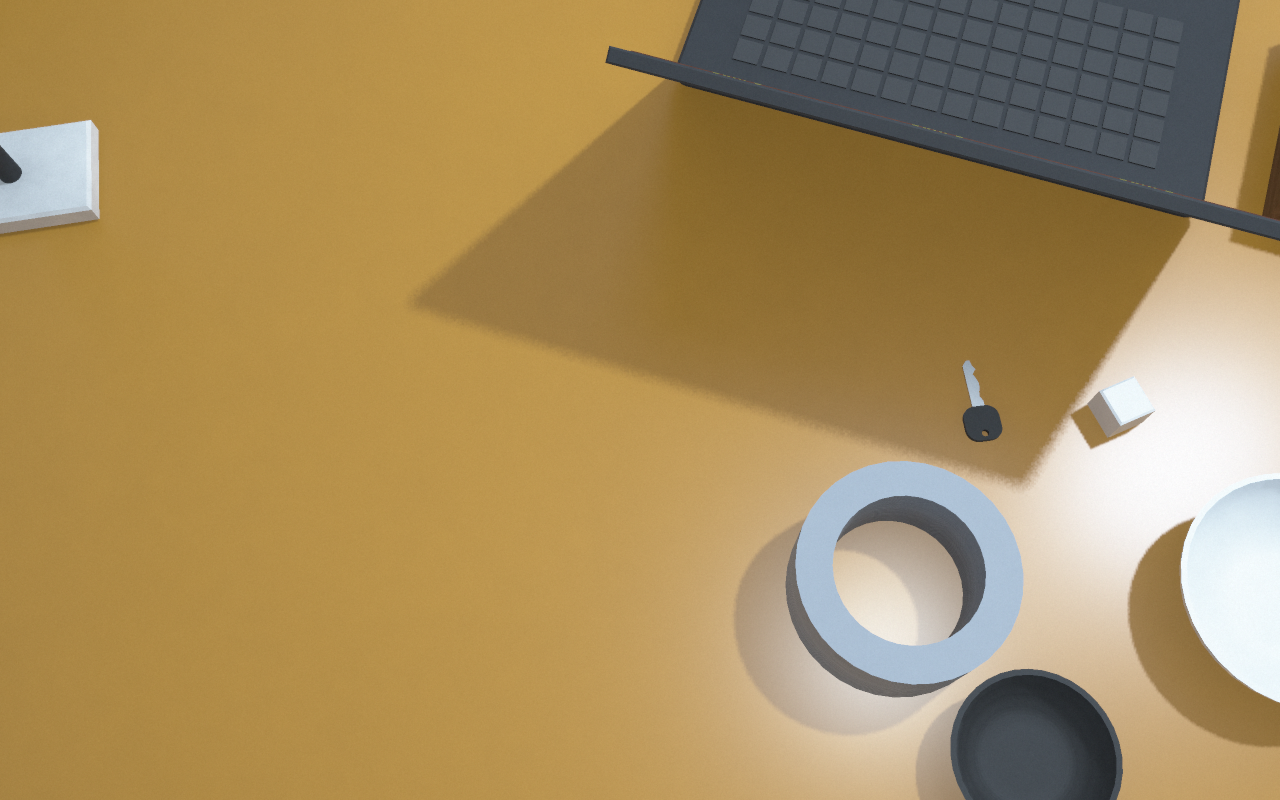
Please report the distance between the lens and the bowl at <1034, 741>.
Approximately 0.620 meters.
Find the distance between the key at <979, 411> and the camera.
Approximately 0.686 meters.
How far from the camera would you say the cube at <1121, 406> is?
Approximately 0.665 meters.
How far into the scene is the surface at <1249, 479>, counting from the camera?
Approximately 0.637 meters.
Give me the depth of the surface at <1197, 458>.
Approximately 0.678 meters.
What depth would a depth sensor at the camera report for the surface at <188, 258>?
Approximately 0.728 meters.
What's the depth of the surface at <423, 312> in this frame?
Approximately 0.714 meters.
